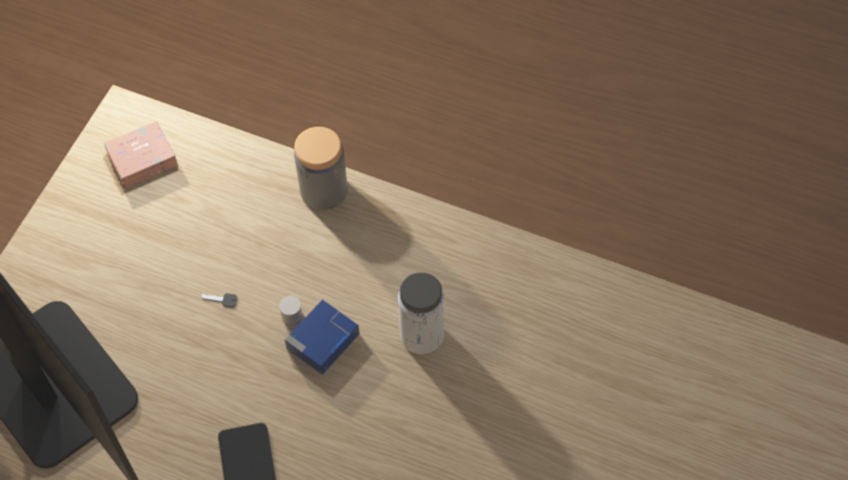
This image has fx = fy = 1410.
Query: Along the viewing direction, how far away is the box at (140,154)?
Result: 2.16m
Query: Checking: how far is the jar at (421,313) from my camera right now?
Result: 1.90m
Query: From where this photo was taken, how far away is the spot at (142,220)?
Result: 2.13m
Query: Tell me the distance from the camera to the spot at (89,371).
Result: 1.99m
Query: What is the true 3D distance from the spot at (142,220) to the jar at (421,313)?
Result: 0.50m
